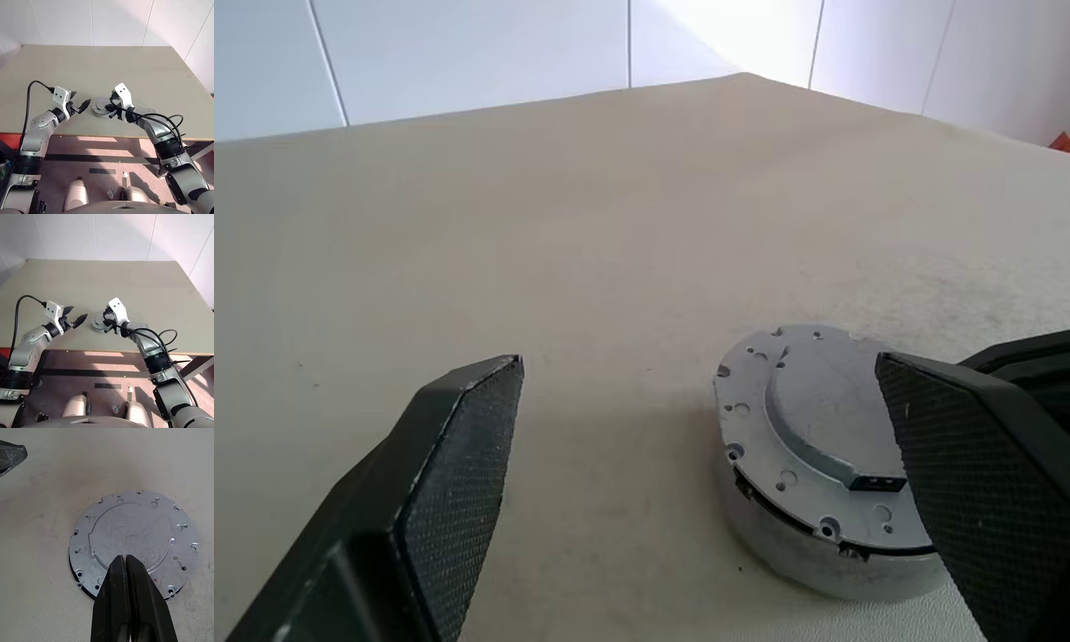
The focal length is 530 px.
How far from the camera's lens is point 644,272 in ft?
1.07

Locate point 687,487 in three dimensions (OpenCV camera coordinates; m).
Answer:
(0.016, 0.060, 0.194)

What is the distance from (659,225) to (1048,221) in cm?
30.0

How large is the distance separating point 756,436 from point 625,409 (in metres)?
0.07

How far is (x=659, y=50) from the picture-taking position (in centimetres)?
77.3

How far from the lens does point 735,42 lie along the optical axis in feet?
2.74

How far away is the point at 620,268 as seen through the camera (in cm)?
32.7

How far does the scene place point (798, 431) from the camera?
16.3cm

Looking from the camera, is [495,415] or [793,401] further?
[793,401]

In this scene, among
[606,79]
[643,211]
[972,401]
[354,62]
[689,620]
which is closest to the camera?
[972,401]

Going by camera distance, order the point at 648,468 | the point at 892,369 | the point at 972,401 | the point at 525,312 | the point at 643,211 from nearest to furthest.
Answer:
the point at 972,401
the point at 892,369
the point at 648,468
the point at 525,312
the point at 643,211

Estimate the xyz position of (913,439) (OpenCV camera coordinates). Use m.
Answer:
(0.047, 0.020, 0.091)

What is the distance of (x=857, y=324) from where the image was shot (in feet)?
0.94

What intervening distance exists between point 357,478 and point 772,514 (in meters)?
0.12

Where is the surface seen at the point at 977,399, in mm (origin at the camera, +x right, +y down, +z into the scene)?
(46, 10, 73)

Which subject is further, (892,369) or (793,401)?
(793,401)

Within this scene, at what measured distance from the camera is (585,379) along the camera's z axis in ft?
0.80

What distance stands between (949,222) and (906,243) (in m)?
0.06

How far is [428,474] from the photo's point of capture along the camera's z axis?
0.208 feet

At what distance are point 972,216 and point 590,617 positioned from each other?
0.41 metres

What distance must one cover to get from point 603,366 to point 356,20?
550mm

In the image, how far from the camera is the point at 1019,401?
0.234 feet

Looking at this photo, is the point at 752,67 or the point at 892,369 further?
the point at 752,67
